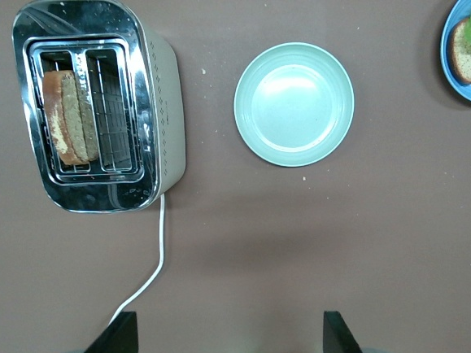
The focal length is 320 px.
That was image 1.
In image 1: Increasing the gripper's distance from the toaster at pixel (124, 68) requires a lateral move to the right.
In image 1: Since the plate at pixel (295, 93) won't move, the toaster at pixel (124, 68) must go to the right in the image to meet it.
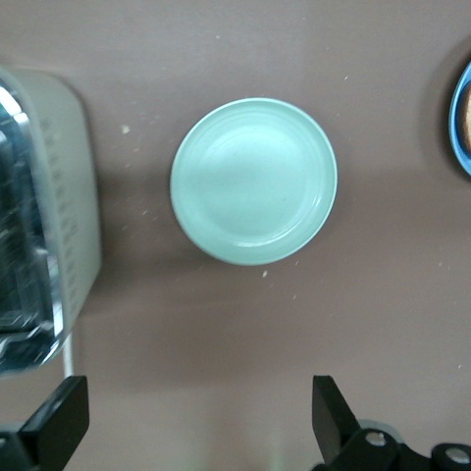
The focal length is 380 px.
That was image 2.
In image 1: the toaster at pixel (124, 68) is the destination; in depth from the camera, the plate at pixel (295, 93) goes closer
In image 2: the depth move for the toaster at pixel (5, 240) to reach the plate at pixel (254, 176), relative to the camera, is farther
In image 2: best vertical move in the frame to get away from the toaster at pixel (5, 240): down
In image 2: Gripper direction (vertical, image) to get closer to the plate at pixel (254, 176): up.
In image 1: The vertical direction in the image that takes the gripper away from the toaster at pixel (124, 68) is down.
